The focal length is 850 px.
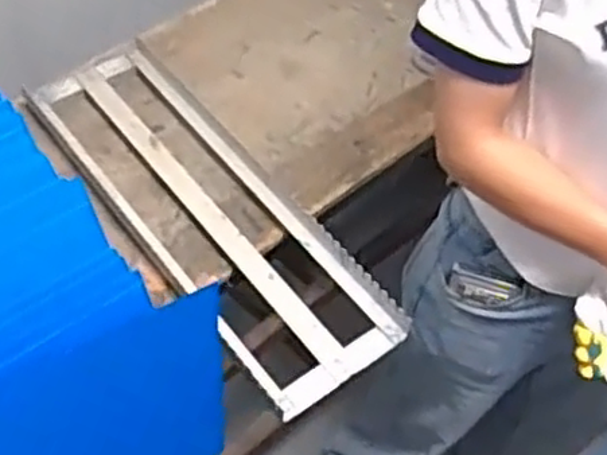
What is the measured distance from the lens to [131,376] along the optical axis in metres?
0.714

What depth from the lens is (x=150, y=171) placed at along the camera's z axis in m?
1.050

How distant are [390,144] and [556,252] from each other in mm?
344

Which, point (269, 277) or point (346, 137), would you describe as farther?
point (346, 137)

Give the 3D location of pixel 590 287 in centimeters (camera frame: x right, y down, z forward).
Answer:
(28.4, 5.9, 84.2)

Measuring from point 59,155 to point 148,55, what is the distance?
0.212 m

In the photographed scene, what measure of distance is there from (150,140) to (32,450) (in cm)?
48.2

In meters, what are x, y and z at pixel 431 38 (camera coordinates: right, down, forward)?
(0.117, -0.173, 0.777)

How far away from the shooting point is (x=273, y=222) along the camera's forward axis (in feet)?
3.328

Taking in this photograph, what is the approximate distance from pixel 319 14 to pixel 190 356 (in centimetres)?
72.3

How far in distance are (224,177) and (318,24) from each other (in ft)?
1.136

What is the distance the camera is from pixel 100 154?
109.3 centimetres

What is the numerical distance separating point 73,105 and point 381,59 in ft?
1.452

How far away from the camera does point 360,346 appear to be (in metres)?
0.906

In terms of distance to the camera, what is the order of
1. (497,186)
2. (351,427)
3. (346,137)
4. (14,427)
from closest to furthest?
(14,427), (497,186), (346,137), (351,427)

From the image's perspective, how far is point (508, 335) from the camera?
3.101 ft

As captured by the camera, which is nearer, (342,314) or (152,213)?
(152,213)

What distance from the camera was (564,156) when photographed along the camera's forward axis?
797mm

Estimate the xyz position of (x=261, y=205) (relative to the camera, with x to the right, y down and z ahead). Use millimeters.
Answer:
(-51, -27, 1026)

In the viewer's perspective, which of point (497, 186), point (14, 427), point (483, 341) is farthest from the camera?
point (483, 341)

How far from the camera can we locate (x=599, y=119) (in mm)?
745

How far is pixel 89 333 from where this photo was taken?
0.685 metres
